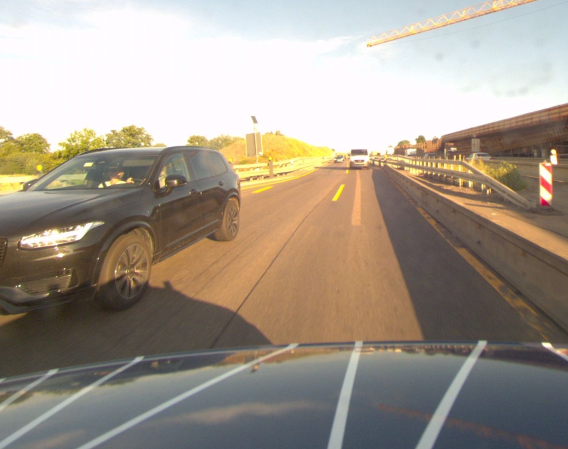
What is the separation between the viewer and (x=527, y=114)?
3615 cm

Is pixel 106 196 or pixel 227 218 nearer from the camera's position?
pixel 106 196

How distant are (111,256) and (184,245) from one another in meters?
1.50

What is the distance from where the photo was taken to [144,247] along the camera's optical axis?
15.5ft

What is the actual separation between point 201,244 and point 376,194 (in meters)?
9.60

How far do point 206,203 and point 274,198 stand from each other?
8.66 m

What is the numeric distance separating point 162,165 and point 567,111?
37.7m

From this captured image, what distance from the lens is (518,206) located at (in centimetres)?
907

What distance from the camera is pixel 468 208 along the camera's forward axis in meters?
9.89

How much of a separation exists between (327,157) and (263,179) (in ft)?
175

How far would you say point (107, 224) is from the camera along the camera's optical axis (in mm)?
4199

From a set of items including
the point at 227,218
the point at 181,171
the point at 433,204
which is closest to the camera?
the point at 181,171

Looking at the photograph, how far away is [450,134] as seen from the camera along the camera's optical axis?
222 feet

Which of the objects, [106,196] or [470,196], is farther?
[470,196]

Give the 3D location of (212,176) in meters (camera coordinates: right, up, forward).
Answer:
(-1.18, 0.88, 6.80)

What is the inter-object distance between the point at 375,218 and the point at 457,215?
330cm

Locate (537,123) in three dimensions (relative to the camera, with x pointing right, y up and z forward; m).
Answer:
(27.54, 10.53, 34.04)

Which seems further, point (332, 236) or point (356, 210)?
point (356, 210)

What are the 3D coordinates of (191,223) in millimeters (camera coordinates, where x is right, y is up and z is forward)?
(-1241, 56, 5678)

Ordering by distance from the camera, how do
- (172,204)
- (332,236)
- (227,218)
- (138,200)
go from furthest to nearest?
(332,236) → (227,218) → (172,204) → (138,200)

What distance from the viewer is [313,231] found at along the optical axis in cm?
829

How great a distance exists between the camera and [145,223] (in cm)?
457

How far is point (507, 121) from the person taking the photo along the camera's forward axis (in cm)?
4135
